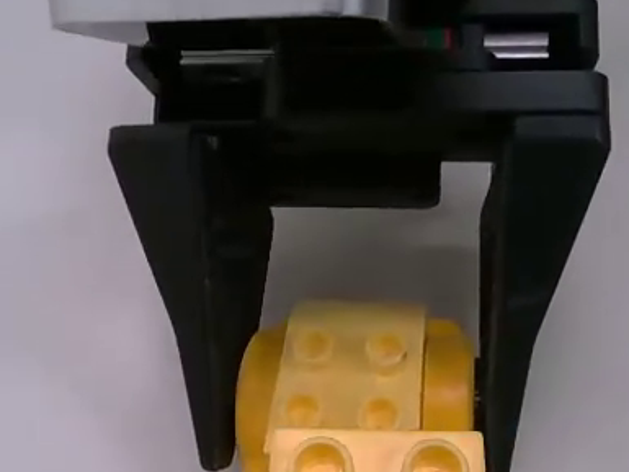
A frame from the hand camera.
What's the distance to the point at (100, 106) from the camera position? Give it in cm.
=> 28.8 cm.
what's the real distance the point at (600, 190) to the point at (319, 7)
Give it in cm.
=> Around 17.0 cm, point to point.
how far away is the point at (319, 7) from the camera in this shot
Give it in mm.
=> Looks like 79 mm.
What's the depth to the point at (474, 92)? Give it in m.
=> Its depth is about 0.128 m.
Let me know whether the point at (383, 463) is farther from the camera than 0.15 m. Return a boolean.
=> False
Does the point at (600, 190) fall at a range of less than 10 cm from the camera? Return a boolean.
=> False
